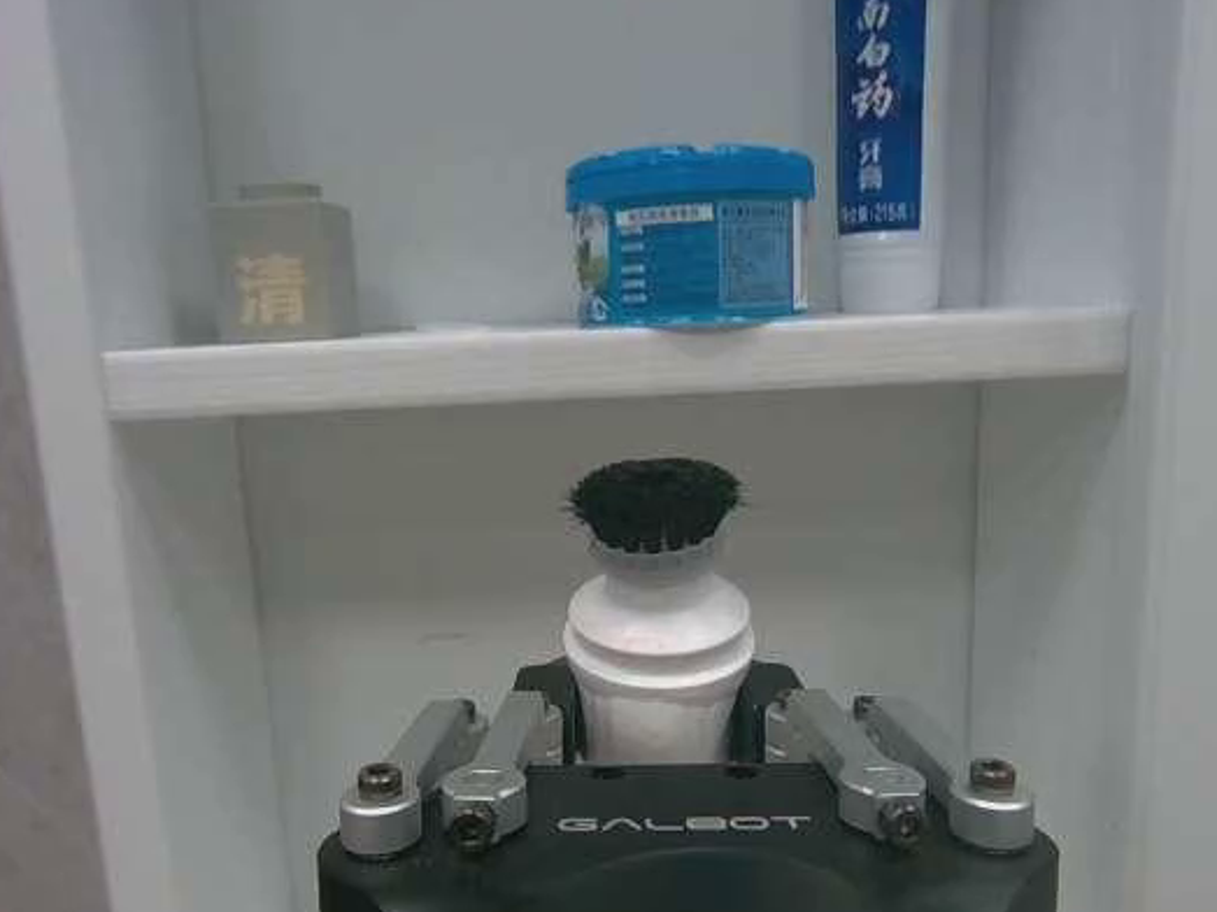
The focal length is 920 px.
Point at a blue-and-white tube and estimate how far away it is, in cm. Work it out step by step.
Position in the image: (883, 101)
Endpoints: (838, 109), (945, 109)
Span in the image = 945 - 838 = 107 px
Real span ≈ 3.2 cm
Depth = focal length · real span / span in the image = 920 · 3.2 / 107 = 27.5 cm
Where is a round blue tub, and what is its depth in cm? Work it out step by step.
Position in the image: (694, 238)
Endpoints: (573, 236), (799, 236)
Span in the image = 799 - 573 = 226 px
Real span ≈ 5.9 cm
Depth = focal length · real span / span in the image = 920 · 5.9 / 226 = 24.0 cm
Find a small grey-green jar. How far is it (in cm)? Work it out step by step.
Position in the image: (282, 259)
Endpoints: (217, 266), (354, 258)
Span in the image = √((354 - 217)² + (266 - 258)²) = 137 px
Real span ≈ 3.8 cm
Depth = focal length · real span / span in the image = 920 · 3.8 / 137 = 25.5 cm
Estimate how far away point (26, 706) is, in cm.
33.7
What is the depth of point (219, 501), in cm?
29.2
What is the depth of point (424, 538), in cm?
32.7
